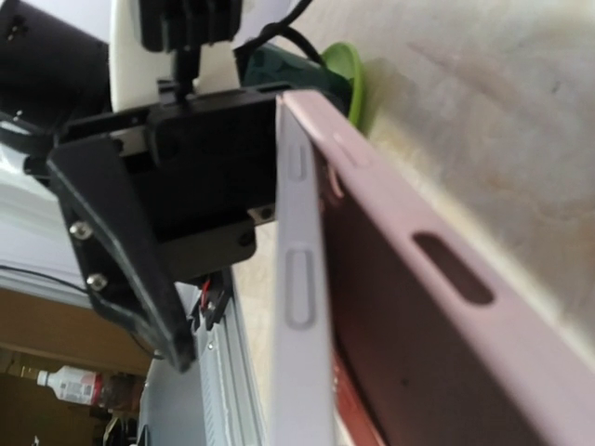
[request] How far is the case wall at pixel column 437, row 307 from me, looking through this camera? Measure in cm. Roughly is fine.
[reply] approx. 7 centimetres
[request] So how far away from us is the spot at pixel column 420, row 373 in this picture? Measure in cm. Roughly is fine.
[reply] approx. 8 centimetres
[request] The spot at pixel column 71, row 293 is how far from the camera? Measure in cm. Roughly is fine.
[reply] approx. 82 centimetres
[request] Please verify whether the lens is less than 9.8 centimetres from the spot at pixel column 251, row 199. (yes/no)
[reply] no
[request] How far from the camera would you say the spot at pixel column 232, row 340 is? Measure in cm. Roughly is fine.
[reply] approx. 48 centimetres
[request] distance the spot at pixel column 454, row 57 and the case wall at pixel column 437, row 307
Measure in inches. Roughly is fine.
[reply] approx. 9 inches
